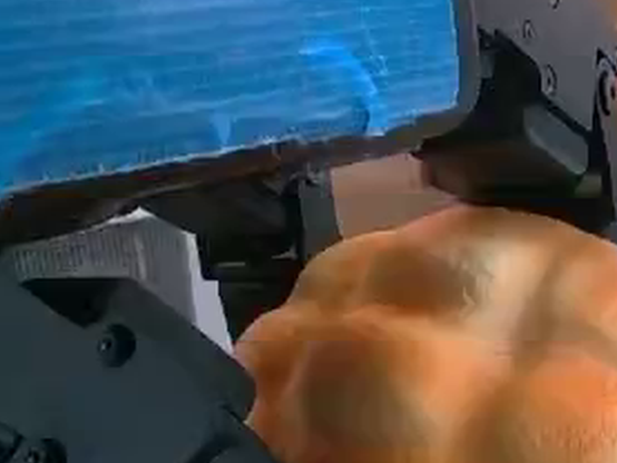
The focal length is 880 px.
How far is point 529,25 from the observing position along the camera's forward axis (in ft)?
0.409

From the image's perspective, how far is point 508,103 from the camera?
0.127 meters

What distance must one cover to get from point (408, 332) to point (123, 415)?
0.152ft

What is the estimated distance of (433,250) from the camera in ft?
0.419

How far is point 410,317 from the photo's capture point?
0.406 ft

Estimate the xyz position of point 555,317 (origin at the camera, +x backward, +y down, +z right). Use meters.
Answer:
(-0.121, 0.012, 0.035)

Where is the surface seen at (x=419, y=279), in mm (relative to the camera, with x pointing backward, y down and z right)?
(-126, 7, 16)

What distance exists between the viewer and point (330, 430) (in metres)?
0.118

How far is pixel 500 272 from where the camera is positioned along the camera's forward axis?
12.4cm

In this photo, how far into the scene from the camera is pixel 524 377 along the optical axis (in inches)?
4.53

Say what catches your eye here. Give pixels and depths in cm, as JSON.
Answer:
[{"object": "roll", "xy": [506, 437], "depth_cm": 11.0}]

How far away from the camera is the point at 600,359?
4.57 inches
